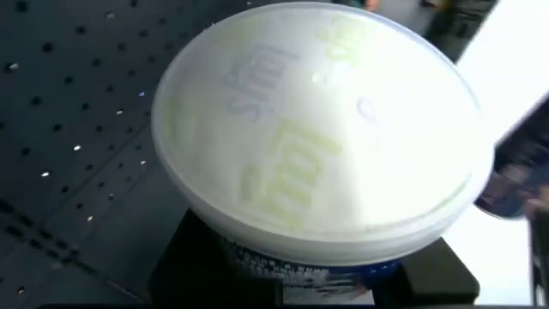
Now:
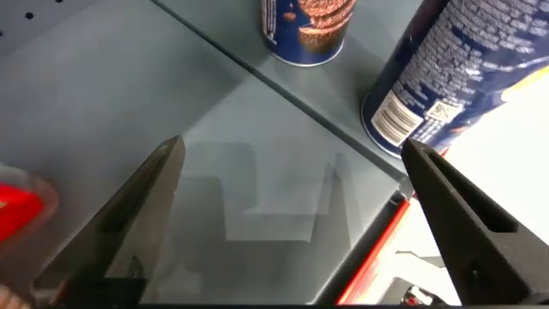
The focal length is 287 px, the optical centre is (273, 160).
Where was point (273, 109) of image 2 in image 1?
out of view
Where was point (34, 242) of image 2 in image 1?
out of view
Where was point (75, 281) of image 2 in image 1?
on the gripper
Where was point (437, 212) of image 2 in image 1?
on the gripper
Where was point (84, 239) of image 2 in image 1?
on the gripper
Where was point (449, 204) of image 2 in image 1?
on the gripper
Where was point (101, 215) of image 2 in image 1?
on the gripper
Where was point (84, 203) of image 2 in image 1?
out of view
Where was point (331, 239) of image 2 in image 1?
out of view
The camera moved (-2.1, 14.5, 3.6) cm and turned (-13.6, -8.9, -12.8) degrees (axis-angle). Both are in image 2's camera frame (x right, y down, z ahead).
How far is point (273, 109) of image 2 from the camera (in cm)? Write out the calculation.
Match in image 1: out of view, so can't triangulate
Depth ≈ 21.5 cm
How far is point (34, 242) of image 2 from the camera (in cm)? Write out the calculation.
Match in image 1: out of view, so can't triangulate
Depth ≈ 17.3 cm
